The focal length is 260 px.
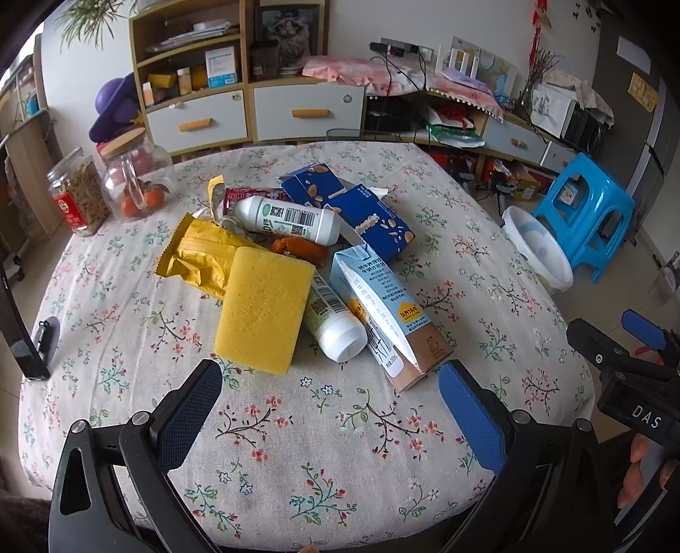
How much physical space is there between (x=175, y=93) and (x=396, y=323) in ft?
3.45

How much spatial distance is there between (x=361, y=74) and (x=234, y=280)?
0.89 m

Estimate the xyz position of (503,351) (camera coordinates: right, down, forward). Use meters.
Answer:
(0.175, 0.067, 0.221)

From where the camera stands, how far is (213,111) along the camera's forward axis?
666mm

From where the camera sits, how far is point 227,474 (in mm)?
146

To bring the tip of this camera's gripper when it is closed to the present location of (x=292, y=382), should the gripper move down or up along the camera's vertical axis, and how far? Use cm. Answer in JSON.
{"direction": "down", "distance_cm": 4.3}

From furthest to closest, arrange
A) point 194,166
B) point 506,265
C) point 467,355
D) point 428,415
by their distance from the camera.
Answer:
point 194,166, point 506,265, point 467,355, point 428,415

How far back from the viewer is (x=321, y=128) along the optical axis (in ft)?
2.60

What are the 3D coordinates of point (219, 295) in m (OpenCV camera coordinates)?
(-0.099, 0.008, 0.212)

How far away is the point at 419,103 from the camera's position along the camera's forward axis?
830mm

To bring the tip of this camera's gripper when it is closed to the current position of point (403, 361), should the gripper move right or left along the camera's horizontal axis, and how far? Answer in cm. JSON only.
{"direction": "right", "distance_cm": 5.0}

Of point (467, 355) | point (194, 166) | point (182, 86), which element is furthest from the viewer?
point (182, 86)

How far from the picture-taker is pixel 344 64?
2.222 feet

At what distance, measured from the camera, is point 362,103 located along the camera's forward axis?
731 mm

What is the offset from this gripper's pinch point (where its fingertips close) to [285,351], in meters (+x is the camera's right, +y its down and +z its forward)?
(-0.034, 0.013, 0.052)

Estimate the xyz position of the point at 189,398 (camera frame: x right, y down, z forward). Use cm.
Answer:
(-5.1, 4.0, 7.7)

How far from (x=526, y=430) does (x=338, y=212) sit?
256mm

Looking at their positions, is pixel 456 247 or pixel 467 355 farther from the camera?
pixel 456 247

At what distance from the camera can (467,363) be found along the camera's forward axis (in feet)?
0.70

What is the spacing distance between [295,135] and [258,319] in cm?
83.6

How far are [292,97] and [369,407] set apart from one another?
885 millimetres

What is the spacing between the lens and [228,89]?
0.62 m

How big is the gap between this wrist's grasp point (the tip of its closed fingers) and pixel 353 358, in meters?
0.09

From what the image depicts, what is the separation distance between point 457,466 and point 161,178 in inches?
20.74

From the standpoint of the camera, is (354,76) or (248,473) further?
(354,76)

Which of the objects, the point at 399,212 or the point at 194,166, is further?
the point at 194,166

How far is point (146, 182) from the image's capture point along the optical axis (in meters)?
0.30
